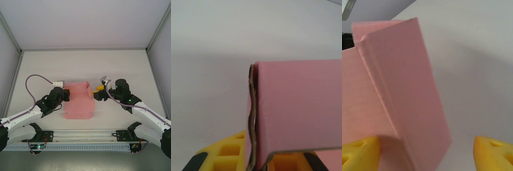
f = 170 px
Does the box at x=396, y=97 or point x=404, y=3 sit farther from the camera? point x=404, y=3
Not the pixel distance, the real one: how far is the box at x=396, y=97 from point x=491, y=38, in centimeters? 33.8
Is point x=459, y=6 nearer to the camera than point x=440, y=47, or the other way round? point x=440, y=47
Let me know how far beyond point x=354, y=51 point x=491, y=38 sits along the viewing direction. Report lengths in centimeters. 28.9
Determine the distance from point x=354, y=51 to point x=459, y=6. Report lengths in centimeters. 49.5
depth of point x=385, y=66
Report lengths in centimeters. 8.5
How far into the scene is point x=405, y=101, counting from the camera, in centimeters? 9.7
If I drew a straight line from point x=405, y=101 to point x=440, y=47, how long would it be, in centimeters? 34.7
